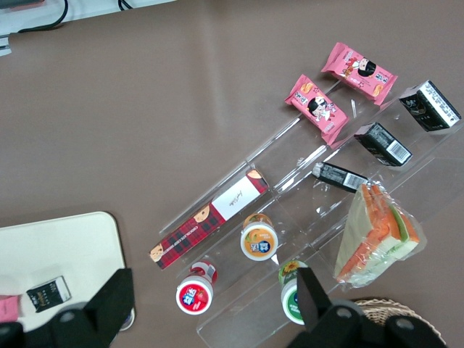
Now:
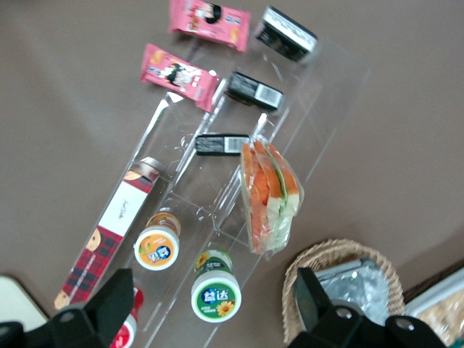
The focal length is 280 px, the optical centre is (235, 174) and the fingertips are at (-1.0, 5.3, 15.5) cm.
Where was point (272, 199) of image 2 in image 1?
[391, 238]
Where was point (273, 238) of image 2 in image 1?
[362, 273]
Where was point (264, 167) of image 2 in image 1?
[385, 210]
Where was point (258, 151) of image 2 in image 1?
[377, 194]
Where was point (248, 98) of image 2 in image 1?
[380, 148]
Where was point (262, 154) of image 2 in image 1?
[382, 199]
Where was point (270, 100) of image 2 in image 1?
[399, 156]
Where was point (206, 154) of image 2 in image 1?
[325, 180]
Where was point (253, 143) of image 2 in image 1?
[370, 186]
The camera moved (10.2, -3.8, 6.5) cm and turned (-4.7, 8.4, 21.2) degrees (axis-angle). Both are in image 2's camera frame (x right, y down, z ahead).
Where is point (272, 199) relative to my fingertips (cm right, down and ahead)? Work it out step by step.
In image 1: (391, 238)
Lens distortion: small
Corrected for the turn = (391, 238) rotated by (4.7, -8.4, -21.2) degrees = (348, 162)
Shift in x = 348 − 272 = 76 px
Pixels from centre = 348 − 235 = 113 px
Depth = (focal length × move right − pixels from centre × move ahead) ÷ shift = (280 × 10.2 − 113 × 6.5) ÷ 76 = (2856 − 734.5) ÷ 76 = 2121.5 ÷ 76 = 27.9 cm
Right of the camera = (x − centre x) × depth ÷ focal length = (272 − 235) × 27.9 ÷ 280 = 3.7 cm
Down from the camera = (y − centre y) × depth ÷ focal length = (199 − 174) × 27.9 ÷ 280 = 2.5 cm
From the fingertips = (right, down, depth) − fingertips = (3.7, 2.5, 27.9) − (-1.0, 5.3, 15.5) = (4.7, -2.8, 12.4) cm
Between the fingers? no
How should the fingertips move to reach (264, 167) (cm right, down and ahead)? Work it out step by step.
In image 1: (385, 210)
Lens distortion: small
Corrected for the turn = (385, 210) rotated by (4.7, -8.4, -21.2) degrees = (335, 140)
Shift in x = 335 − 264 = 71 px
Pixels from centre = 335 − 235 = 100 px
Depth = (focal length × move right − pixels from centre × move ahead) ÷ shift = (280 × 10.2 − 100 × 6.5) ÷ 71 = (2856 − 650) ÷ 71 = 2206 ÷ 71 = 31.1 cm
Right of the camera = (x − centre x) × depth ÷ focal length = (264 − 235) × 31.1 ÷ 280 = 3.2 cm
Down from the camera = (y − centre y) × depth ÷ focal length = (167 − 174) × 31.1 ÷ 280 = -0.8 cm
From the fingertips = (right, down, depth) − fingertips = (3.2, -0.8, 31.1) − (-1.0, 5.3, 15.5) = (4.2, -6.1, 15.6) cm
Between the fingers? no
